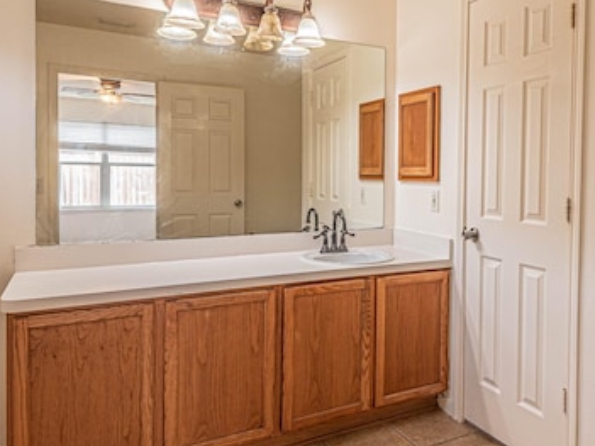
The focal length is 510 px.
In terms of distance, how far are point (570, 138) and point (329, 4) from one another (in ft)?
5.08

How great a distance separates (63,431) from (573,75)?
7.33 ft

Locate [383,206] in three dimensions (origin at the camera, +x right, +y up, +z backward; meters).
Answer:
(0.51, 0.10, -2.95)

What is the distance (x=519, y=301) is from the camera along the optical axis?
212 centimetres

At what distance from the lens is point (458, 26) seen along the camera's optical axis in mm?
2378

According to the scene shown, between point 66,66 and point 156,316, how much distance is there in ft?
3.81

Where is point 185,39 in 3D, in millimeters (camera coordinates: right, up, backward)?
(-515, 872, -2517)

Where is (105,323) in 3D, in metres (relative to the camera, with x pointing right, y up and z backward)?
(-0.66, -0.35, -1.98)

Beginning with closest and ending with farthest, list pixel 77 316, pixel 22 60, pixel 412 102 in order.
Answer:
pixel 77 316 < pixel 22 60 < pixel 412 102

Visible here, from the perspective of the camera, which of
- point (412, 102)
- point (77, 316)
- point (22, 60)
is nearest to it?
point (77, 316)

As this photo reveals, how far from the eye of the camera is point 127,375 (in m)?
2.02

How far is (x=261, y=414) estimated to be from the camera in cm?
222

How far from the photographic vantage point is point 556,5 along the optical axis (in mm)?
1842

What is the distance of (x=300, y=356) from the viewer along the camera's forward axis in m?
2.26

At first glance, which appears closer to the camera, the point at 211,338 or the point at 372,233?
the point at 211,338

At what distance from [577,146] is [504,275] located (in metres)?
0.68

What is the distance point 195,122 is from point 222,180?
30 centimetres

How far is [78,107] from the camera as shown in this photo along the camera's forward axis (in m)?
2.39

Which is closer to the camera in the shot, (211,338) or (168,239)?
(211,338)

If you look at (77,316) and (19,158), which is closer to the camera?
(77,316)

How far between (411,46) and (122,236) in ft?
5.81

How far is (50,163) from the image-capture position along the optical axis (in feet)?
7.74

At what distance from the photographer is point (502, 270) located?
2207 millimetres
